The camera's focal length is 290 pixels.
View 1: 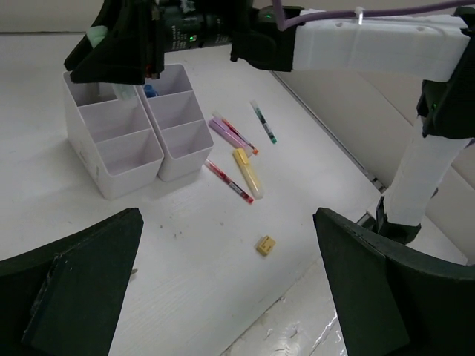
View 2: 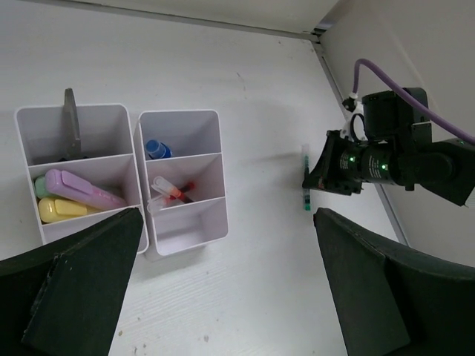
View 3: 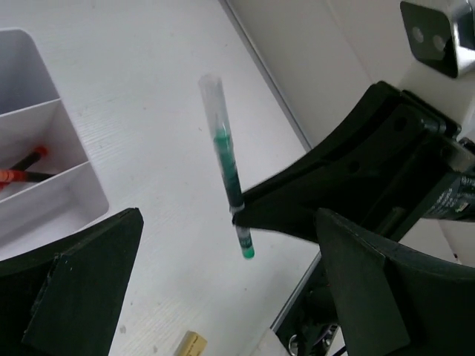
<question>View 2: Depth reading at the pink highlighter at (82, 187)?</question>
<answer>28 centimetres.</answer>
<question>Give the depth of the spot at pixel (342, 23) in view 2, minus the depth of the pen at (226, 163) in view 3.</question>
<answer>59 centimetres.</answer>
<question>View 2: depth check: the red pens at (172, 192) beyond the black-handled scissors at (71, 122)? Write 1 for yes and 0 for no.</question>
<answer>1</answer>
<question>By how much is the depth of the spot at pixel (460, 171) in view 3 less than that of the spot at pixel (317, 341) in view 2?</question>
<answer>30 centimetres.</answer>
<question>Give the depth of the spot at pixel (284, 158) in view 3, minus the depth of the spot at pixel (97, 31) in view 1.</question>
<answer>26 centimetres.</answer>
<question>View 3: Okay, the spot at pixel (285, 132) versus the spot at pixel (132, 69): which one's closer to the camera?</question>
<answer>The spot at pixel (132, 69).</answer>
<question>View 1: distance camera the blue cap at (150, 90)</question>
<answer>46 centimetres.</answer>
